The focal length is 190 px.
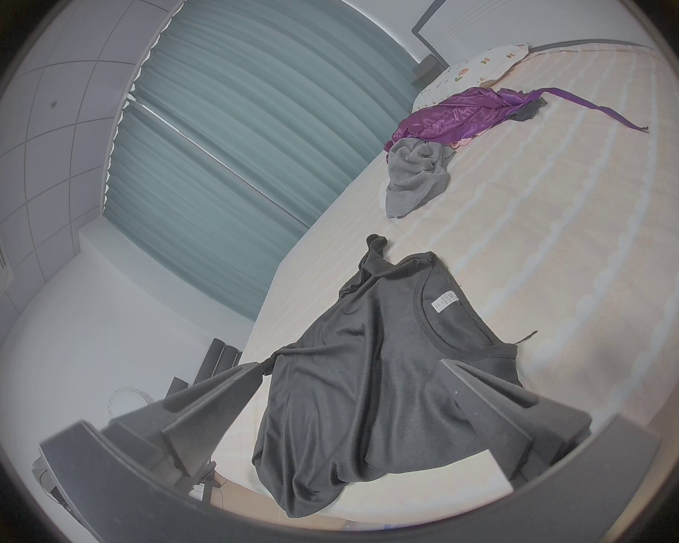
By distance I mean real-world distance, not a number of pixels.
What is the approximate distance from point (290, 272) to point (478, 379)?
108.1 centimetres

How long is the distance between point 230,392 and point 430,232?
1.142ft

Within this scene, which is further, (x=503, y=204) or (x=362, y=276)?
(x=362, y=276)

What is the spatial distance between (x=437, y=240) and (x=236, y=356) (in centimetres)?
258.4

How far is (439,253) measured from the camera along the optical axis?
0.28 m

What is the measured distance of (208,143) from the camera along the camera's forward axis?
4.219ft

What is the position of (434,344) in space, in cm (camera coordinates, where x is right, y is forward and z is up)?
(10.7, 19.7, -8.3)

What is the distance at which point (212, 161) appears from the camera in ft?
4.52

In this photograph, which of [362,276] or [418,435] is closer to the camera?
[418,435]

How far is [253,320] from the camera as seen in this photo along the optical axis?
249.8cm

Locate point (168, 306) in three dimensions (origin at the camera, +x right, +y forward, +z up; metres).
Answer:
(-2.022, 1.815, -0.416)

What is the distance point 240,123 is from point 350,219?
4.554ft

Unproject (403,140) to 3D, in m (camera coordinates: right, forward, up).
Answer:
(0.152, 0.391, 0.313)

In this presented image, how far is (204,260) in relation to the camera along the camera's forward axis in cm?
195.7

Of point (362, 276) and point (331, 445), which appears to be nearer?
point (331, 445)

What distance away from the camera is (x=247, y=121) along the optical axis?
1.22 metres

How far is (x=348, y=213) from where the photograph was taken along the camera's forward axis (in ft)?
2.70

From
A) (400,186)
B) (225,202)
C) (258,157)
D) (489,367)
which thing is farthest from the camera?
(225,202)

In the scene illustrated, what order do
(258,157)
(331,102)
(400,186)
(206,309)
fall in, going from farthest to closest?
(206,309) > (258,157) > (331,102) > (400,186)

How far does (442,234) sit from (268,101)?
1.68m

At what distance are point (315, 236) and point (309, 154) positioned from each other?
806mm

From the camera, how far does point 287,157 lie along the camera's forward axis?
4.638 feet

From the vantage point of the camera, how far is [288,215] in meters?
1.70
